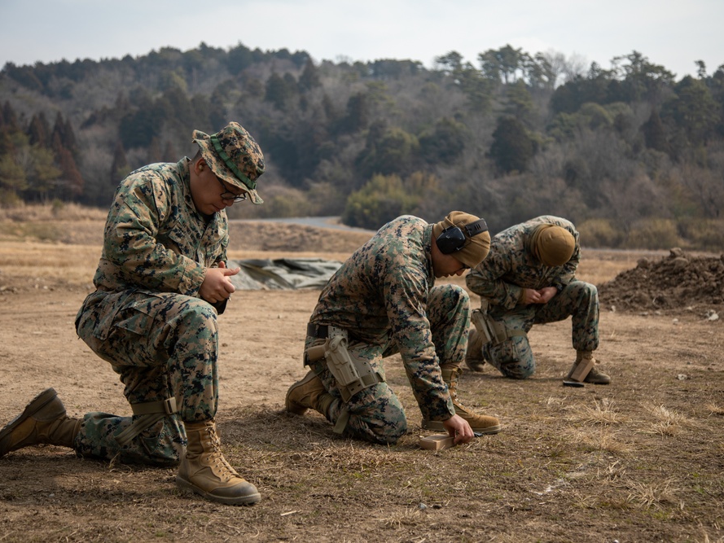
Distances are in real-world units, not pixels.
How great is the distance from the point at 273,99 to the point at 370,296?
2909 inches

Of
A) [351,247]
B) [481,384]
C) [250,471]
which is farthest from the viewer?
[351,247]

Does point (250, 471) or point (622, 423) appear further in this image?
point (622, 423)

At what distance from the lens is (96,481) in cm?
382

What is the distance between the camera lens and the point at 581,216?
36.5 meters

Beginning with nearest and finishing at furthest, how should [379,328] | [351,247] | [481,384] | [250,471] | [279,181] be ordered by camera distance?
[250,471] → [379,328] → [481,384] → [351,247] → [279,181]

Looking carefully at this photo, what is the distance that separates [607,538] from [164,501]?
198cm

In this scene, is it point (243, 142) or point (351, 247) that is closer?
point (243, 142)

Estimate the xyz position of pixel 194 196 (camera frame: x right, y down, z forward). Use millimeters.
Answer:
(-877, -392, 4019)

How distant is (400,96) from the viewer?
3078 inches

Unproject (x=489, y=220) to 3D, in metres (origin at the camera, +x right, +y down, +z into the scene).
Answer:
(6.64, -2.67, 39.85)

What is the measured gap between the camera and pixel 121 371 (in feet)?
13.4

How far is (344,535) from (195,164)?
1.98m

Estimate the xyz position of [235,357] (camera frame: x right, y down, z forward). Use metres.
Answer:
(-1.26, 0.86, 7.68)

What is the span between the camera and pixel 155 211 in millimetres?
3818

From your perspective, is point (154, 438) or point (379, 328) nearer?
point (154, 438)

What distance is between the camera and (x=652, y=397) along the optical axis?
235 inches

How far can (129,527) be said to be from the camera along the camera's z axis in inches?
128

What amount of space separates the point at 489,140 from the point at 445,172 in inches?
267

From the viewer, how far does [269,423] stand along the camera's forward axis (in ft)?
16.7

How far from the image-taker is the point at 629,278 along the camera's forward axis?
40.8ft

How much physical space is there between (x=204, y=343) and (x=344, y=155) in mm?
59572

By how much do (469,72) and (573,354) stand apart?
7075 centimetres
